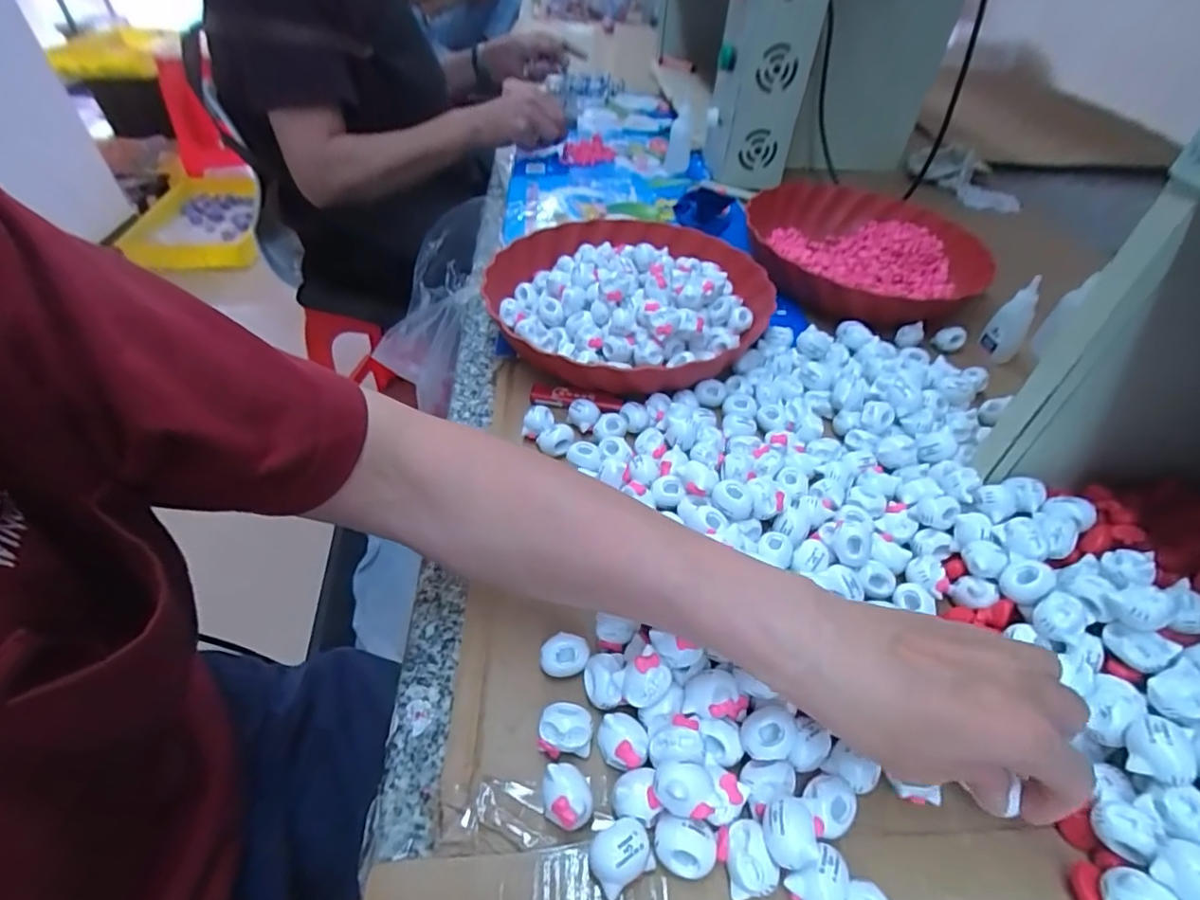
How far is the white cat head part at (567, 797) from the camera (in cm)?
25.4
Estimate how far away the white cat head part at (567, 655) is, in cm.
30.1
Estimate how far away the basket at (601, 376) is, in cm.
49.9
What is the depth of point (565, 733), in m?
0.27
